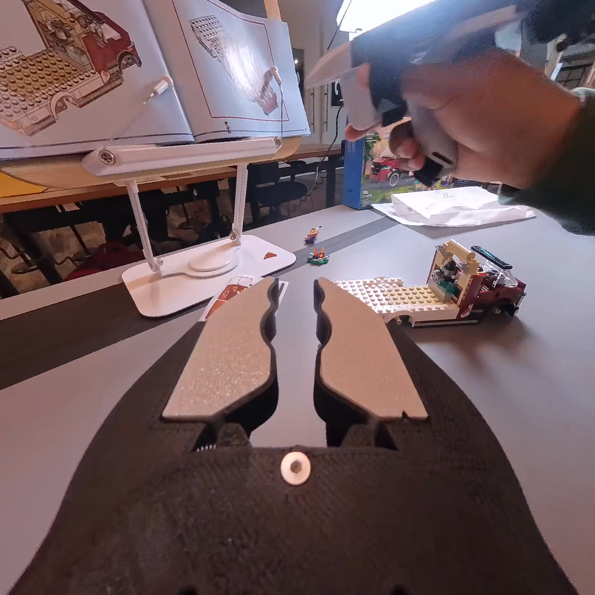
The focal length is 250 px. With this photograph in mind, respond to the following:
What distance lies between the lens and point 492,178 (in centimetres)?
20.4

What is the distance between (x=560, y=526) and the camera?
128 millimetres

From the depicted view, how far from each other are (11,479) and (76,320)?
0.177m

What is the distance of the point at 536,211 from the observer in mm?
542

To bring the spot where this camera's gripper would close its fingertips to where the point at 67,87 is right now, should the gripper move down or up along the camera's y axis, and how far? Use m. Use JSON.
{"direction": "up", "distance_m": 0.151}

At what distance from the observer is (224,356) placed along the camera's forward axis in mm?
80

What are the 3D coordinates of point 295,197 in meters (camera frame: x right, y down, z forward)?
(-0.021, -0.895, 2.227)

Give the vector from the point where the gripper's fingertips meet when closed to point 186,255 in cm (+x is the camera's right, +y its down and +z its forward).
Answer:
(-18.3, -6.0, 26.8)

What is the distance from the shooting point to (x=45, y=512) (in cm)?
14.2

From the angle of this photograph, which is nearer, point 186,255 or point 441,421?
point 441,421

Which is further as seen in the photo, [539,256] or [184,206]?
[184,206]

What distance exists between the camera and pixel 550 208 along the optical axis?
197mm

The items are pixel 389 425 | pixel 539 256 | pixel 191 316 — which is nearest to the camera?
pixel 389 425

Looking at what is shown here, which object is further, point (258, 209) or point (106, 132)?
point (258, 209)

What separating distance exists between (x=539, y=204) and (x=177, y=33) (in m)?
0.352

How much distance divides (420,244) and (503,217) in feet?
0.668

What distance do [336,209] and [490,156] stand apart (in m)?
0.442

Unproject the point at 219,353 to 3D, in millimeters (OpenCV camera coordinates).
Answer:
(-25, 18, 81)

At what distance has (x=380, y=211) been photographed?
1.915 feet

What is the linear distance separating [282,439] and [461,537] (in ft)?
0.477

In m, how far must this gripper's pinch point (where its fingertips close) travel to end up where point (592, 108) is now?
0.221

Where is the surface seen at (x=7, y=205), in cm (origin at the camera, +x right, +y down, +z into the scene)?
(-115.7, -36.5, 99.5)

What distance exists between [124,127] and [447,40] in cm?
25.2

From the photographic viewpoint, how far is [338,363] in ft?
0.256

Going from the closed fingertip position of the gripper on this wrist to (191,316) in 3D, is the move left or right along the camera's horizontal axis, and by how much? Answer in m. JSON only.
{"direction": "left", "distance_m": 0.122}

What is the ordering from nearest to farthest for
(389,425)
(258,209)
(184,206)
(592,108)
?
(389,425) < (592,108) < (258,209) < (184,206)

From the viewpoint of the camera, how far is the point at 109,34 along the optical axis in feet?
0.660
